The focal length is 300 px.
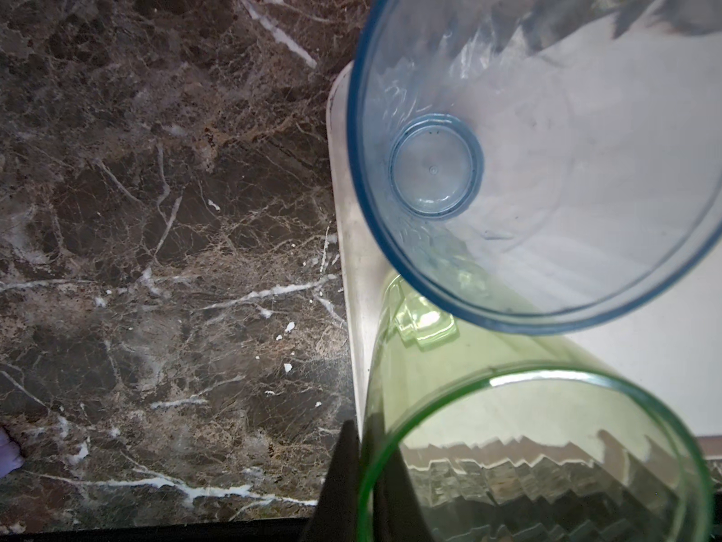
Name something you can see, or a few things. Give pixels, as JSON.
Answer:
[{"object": "tall green glass", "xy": [536, 451]}, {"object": "grey glass", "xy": [572, 164]}]

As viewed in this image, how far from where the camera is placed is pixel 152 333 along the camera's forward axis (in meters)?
0.233

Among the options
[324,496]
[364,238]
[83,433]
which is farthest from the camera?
[83,433]

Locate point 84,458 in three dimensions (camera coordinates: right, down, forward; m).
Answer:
(-0.231, 0.147, 0.262)

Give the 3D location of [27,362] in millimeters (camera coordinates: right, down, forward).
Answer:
(-262, 67, 245)

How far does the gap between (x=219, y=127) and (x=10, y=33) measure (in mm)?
141

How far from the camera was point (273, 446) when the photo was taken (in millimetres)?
249

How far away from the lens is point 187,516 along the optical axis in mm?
269

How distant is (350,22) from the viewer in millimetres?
180

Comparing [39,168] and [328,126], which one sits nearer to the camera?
[328,126]

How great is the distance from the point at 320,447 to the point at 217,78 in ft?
0.851

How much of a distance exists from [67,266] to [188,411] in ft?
0.440

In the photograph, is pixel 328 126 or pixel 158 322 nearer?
pixel 328 126

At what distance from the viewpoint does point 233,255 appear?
21.7 cm

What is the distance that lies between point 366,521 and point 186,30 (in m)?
0.251

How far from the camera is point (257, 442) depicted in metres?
0.249

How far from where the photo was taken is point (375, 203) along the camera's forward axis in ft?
0.212

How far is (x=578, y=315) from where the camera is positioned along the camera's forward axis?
6.8 centimetres
